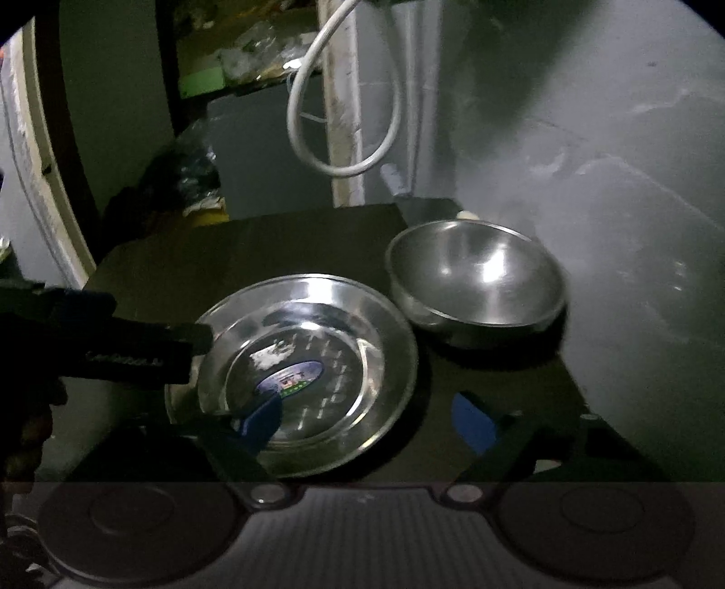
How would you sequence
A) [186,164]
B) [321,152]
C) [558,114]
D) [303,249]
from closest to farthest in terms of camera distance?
[558,114] → [303,249] → [321,152] → [186,164]

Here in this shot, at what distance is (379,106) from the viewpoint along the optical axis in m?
0.521

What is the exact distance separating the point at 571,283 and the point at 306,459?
20.4 centimetres

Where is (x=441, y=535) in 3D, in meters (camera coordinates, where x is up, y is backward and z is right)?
(-0.035, -0.044, 0.012)

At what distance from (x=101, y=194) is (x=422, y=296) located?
5.712 feet

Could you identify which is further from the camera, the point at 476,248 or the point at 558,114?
the point at 476,248

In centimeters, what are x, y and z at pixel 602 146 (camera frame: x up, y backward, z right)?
(10.0, -14.3, 13.9)

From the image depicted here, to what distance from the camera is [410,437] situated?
0.599 ft

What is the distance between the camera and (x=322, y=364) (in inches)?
8.70

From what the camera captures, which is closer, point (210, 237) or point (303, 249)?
point (303, 249)

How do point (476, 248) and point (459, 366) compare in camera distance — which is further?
point (476, 248)

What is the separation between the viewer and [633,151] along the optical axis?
0.120 meters

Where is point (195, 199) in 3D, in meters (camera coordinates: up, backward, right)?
(0.543, -1.369, -0.806)

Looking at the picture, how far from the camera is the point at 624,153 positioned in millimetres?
128

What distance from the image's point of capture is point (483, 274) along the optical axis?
0.244 meters

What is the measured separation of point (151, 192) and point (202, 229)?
1.343 metres

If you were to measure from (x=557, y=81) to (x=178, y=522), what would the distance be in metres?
0.281

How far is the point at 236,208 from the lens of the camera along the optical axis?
1.005 metres

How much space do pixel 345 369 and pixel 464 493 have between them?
0.536ft

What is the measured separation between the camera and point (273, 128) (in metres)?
0.848

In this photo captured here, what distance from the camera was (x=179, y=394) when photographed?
0.635 ft

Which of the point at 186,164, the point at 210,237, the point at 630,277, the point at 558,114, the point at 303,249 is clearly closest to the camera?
the point at 630,277

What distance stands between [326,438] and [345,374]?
0.158 ft
